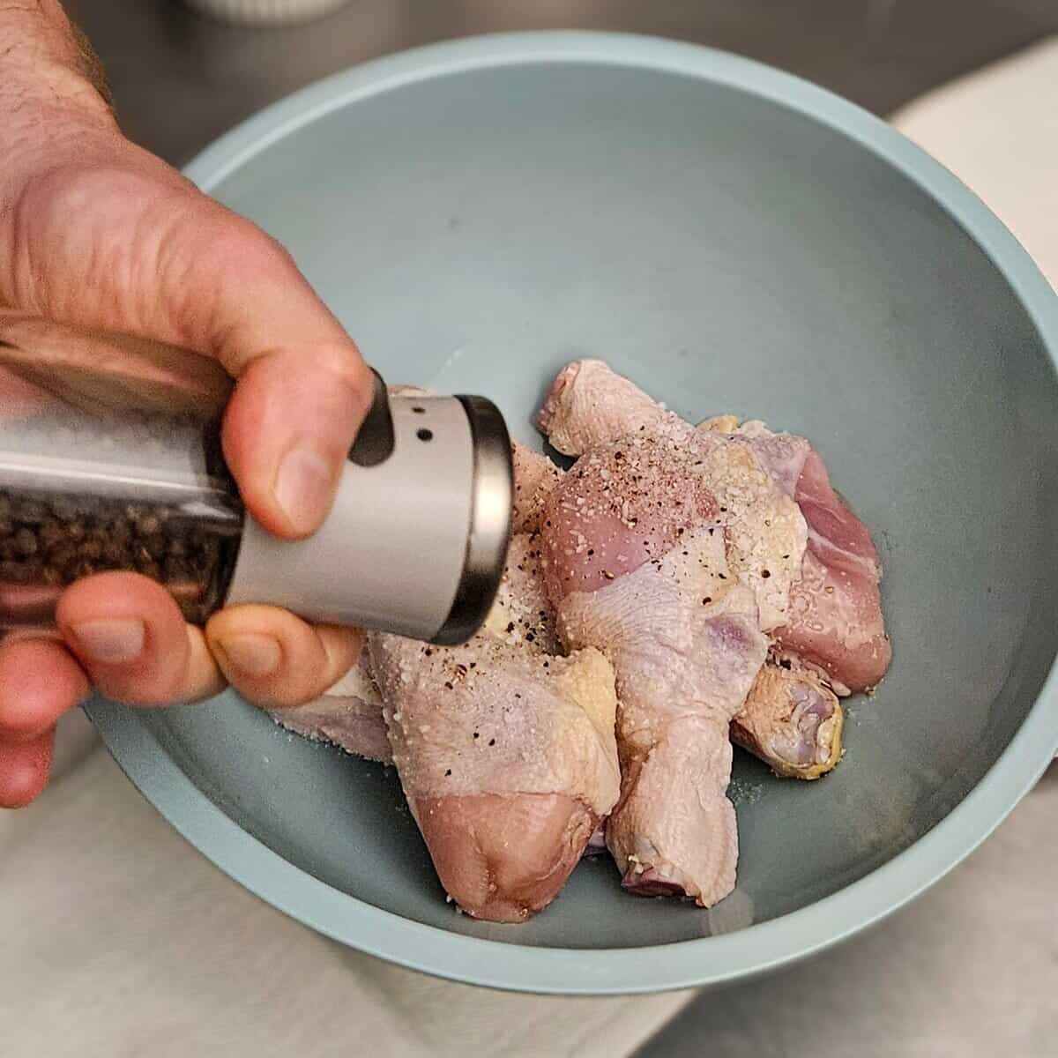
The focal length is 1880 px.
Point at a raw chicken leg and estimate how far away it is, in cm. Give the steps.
Position in the image: (660, 651)
Opposite edges: (630, 439), (703, 905)
Apparent size = √((703 - 630)² + (905 - 439)²) = 472 px
Actual size ≈ 11.5 cm
Distance = focal length · actual size / apparent size = 1880 · 11.5 / 472 = 45.8 cm
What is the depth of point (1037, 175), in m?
0.586
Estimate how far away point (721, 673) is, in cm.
45.8
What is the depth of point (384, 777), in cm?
47.4
